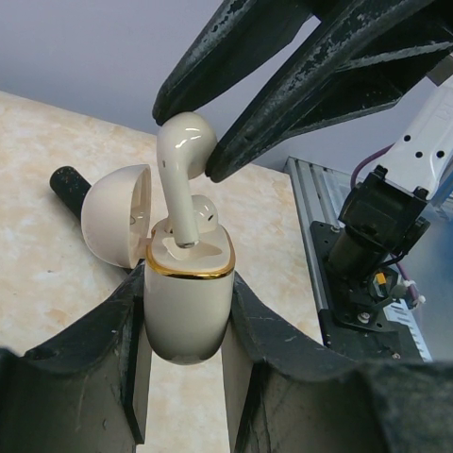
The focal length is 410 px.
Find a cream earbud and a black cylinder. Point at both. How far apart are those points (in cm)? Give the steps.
Cream earbud: pixel (184, 152), depth ≈ 9.1 cm
Black cylinder: pixel (65, 180), depth ≈ 49.8 cm
Offset in the image plane ≈ 15.1 cm
Depth offset = 49.8 - 9.1 = 40.7 cm
Total distance = sqrt(offset in the image plane^2 + depth offset^2) = sqrt(15.1^2 + 40.7^2) = 43.4 cm
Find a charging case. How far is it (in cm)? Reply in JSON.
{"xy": [190, 326], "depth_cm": 9.6}
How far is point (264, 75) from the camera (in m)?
0.726
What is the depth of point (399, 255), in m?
0.475
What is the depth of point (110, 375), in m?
0.065
